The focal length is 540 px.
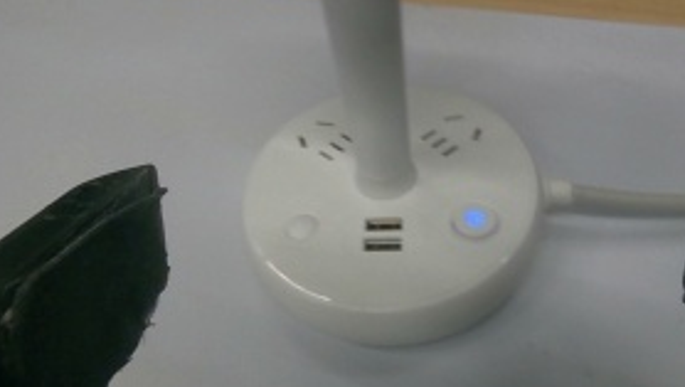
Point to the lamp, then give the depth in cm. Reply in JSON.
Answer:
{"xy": [397, 220], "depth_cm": 19.7}

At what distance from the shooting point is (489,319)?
19.9 centimetres

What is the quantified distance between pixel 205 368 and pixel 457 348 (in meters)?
0.09

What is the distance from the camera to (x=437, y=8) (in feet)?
1.11

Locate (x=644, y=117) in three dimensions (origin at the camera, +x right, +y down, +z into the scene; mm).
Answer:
(147, -37, 252)

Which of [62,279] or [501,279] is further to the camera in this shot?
[501,279]

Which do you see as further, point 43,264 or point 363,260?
point 363,260

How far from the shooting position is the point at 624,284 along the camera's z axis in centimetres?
19.9

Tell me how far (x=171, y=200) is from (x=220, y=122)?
5.5 centimetres

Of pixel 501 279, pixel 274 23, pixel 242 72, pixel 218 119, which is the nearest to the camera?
pixel 501 279

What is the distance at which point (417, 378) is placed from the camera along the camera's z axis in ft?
0.62

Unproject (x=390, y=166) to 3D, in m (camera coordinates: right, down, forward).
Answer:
(0.018, -0.010, 0.194)

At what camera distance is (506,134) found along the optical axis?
217mm

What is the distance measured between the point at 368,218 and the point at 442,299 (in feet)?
0.14

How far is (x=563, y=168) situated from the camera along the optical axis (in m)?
0.24

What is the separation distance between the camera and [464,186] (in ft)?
0.66

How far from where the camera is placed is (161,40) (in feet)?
1.17

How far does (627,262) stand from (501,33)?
0.536 ft
